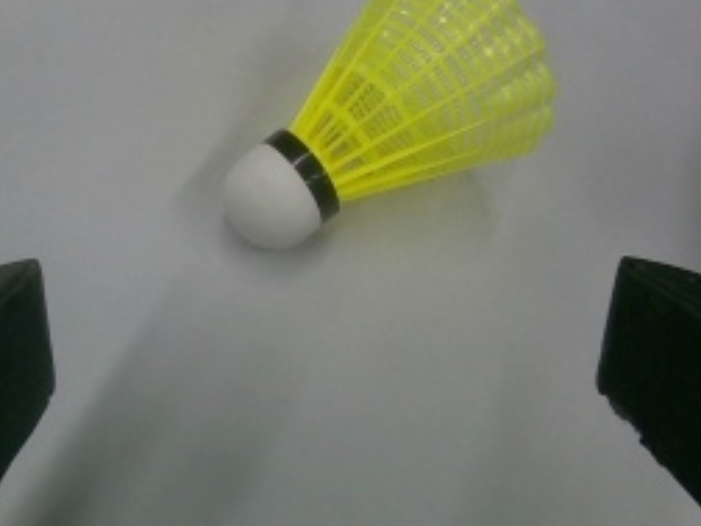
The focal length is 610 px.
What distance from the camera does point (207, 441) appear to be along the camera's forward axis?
5.31 inches

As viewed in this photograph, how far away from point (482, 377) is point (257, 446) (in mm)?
65

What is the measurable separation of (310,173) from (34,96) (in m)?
0.084

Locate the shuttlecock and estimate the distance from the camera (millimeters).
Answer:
(399, 109), 149 millimeters

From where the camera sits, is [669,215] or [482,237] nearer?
[482,237]

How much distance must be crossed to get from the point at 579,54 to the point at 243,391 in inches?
7.54

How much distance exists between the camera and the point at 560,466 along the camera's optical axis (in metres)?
0.165

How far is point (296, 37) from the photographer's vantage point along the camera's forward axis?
7.97 inches

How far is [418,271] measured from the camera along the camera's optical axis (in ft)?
0.580

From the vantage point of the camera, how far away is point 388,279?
17.2cm

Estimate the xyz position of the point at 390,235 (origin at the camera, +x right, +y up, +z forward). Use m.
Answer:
(0.011, 0.008, 0.179)

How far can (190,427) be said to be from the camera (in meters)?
0.135

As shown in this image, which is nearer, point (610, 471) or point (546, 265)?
point (610, 471)

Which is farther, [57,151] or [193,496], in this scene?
[57,151]

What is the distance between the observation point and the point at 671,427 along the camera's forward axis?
0.076 metres

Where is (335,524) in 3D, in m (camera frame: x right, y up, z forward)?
(-0.004, -0.059, 0.138)

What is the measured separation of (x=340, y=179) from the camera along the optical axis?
0.151m

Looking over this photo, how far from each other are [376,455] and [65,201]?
0.331 ft
